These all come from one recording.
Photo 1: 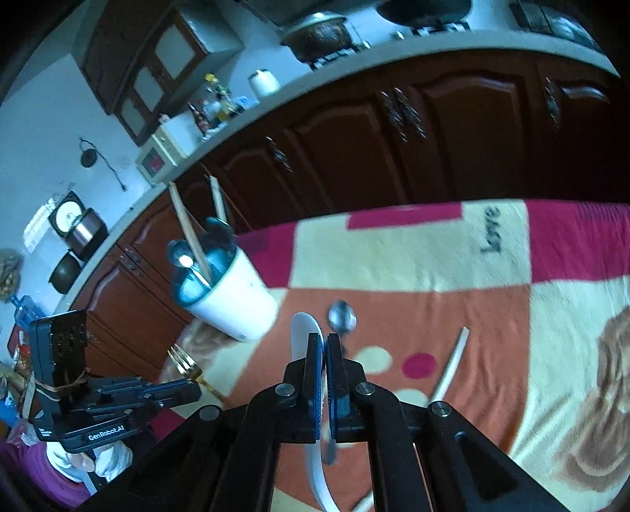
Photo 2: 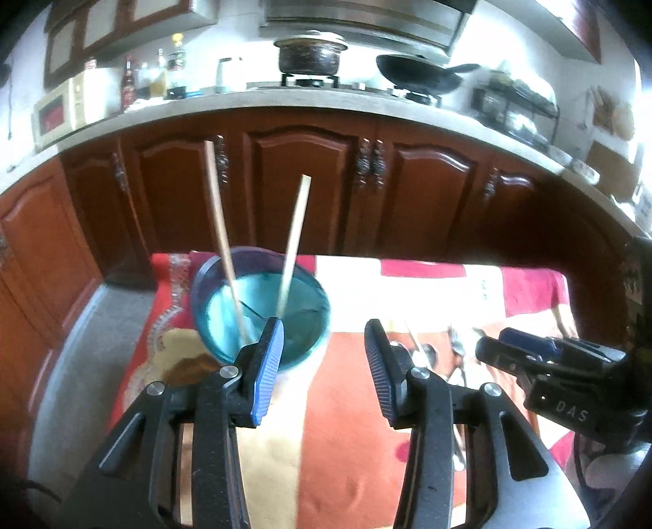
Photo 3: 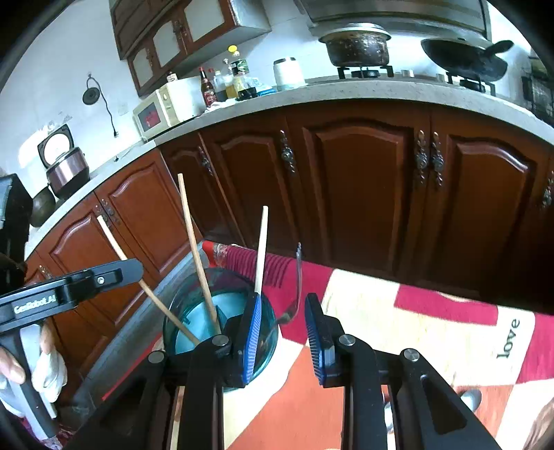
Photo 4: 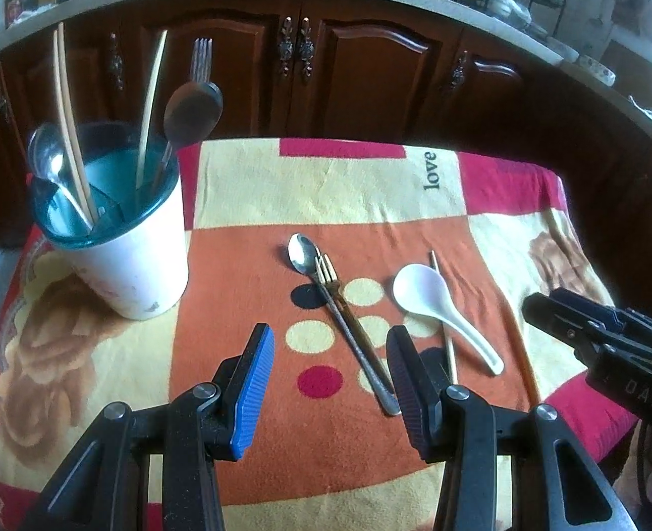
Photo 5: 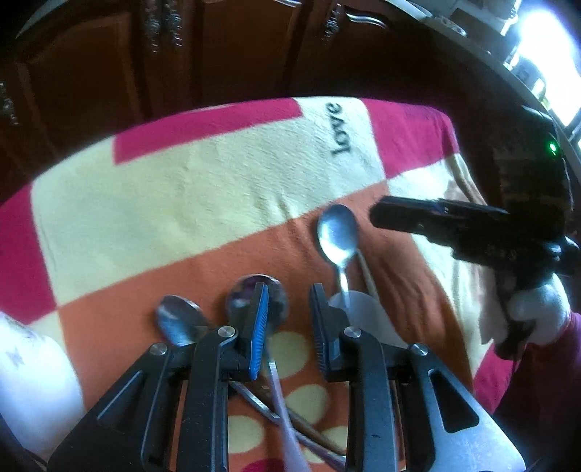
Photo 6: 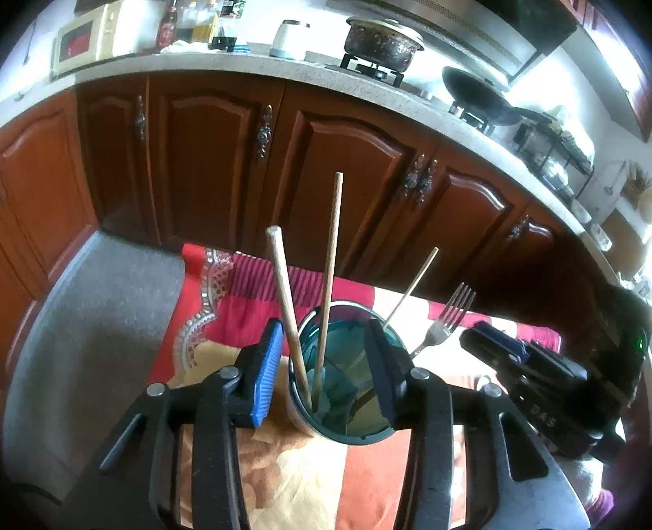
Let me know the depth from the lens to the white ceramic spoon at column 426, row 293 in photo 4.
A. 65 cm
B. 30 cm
B
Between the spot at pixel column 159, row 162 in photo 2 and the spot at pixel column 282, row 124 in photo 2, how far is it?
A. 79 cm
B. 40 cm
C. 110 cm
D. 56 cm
B
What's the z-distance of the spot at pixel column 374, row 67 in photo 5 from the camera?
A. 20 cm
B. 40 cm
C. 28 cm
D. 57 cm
D
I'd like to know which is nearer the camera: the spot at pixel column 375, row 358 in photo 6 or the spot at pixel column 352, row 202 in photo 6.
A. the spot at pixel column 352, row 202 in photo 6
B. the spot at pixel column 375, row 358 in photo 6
B
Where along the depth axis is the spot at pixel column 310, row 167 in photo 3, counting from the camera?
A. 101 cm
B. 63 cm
B
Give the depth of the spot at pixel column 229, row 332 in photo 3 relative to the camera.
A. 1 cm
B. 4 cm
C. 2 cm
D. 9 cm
D
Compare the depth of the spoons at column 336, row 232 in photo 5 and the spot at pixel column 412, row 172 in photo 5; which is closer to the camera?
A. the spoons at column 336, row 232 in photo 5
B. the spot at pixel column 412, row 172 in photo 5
A
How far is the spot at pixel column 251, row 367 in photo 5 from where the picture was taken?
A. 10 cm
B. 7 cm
B
